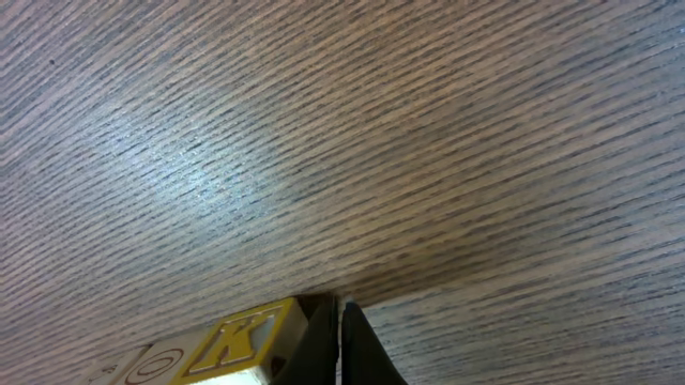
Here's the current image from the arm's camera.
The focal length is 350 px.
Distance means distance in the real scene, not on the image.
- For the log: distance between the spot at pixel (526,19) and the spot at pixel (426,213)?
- About 50 mm, straight-line.
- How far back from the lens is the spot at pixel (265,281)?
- 107 mm from the camera.
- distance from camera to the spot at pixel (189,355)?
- Somewhere near 99 mm.
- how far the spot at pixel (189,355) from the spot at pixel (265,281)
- Close to 29 mm.
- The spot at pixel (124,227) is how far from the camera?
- About 111 mm.
